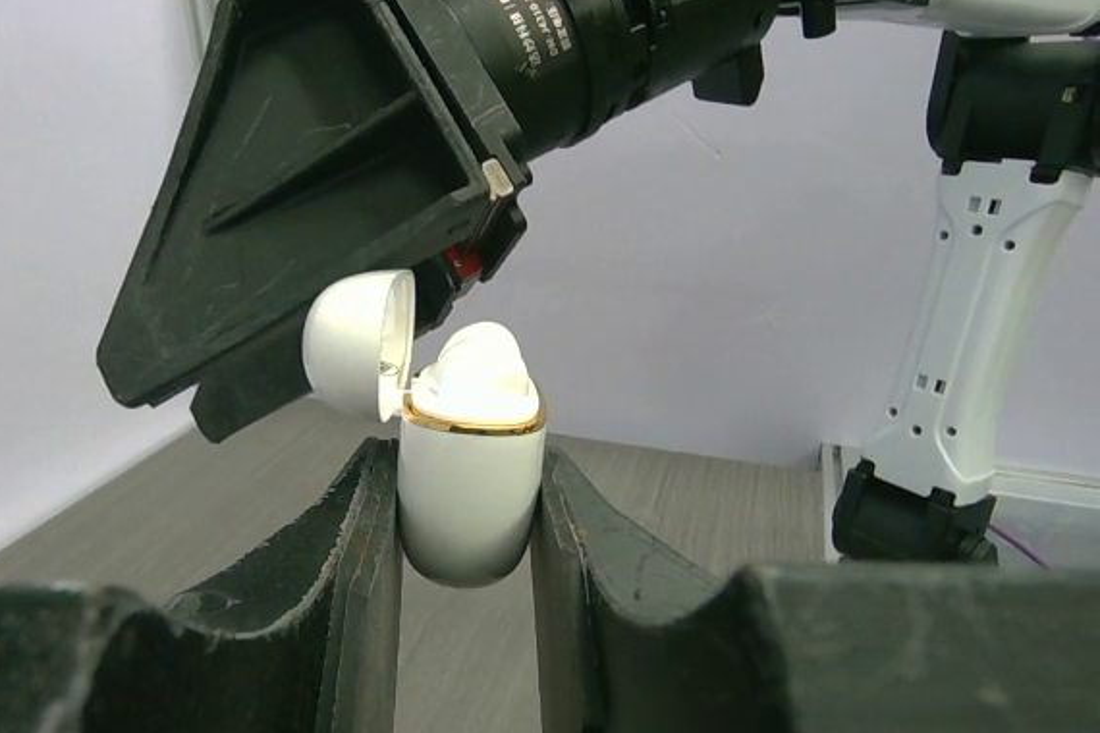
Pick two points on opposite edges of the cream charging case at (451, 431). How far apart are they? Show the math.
Actual span: about 5.4 cm
Edges: (363, 274), (522, 556)
Apparent span = sqrt((522 - 363)^2 + (556 - 274)^2) = 324 px
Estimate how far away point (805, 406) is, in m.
0.795
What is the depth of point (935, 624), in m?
0.034
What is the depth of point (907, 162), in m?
0.684
